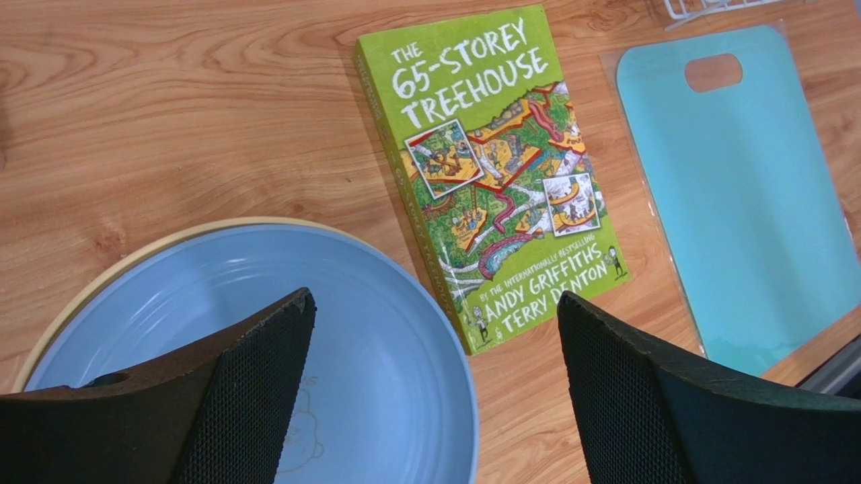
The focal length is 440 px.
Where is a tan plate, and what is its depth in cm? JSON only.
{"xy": [165, 243], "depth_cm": 19.6}
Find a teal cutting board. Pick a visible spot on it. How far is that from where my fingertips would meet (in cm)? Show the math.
Where the fingertips would meet: pixel (434, 302), depth ≈ 14.9 cm
Teal cutting board: pixel (724, 140), depth ≈ 39.6 cm
Ahead = object depth - fingertip depth = 39.6 - 14.9 = 24.7 cm
Right of the fingertips ≈ 26.5 cm
Down from the fingertips ≈ -11.6 cm
Straight-line distance = √(ahead² + right² + down²) = √(24.7² + 26.5² + (-11.6)²) = 38.0 cm
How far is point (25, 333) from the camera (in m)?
0.197
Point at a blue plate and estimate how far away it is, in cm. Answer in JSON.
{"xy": [384, 422], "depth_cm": 24.1}
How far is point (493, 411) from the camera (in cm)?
28.0
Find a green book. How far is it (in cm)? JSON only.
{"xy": [461, 79], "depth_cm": 26.9}
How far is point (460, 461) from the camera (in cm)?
23.5
